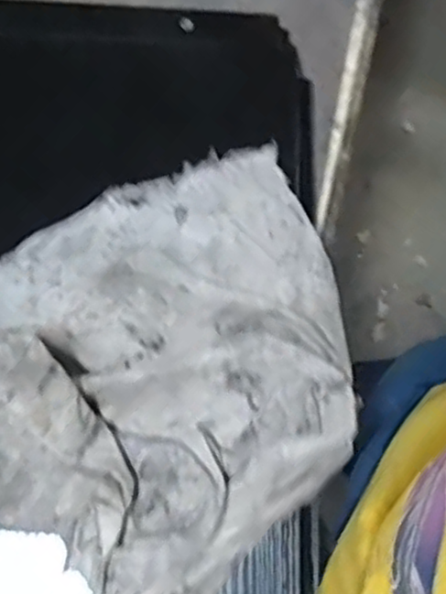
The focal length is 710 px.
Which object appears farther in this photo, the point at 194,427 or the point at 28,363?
the point at 194,427

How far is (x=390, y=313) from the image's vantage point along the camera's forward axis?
1300mm

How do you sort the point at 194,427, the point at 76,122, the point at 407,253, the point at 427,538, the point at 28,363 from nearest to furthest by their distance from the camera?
the point at 427,538, the point at 28,363, the point at 194,427, the point at 76,122, the point at 407,253

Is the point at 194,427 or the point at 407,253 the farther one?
the point at 407,253

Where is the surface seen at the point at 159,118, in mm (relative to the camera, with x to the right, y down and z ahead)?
(-38, -106, 415)

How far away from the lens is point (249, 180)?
402mm

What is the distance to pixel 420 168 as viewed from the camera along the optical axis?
133.1 centimetres

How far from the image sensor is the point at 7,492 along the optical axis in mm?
343

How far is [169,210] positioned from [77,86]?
9.6 cm

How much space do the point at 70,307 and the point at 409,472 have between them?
19.8 cm

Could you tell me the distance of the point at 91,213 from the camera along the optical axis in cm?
39.6

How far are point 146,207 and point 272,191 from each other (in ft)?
0.24

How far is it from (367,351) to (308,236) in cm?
92.9

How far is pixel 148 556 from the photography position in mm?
341

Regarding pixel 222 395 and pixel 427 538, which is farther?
pixel 222 395

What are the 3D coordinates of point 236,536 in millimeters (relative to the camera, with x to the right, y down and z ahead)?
(7, 111, 344)

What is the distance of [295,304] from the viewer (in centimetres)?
39.1

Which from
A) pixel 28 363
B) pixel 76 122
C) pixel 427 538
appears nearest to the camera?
pixel 427 538

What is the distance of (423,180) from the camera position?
1311 millimetres

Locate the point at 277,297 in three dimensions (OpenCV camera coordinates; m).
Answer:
(0.030, 0.000, 0.386)

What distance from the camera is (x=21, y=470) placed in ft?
1.14

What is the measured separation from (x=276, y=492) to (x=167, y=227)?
0.15 m

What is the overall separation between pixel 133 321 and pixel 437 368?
28.1cm
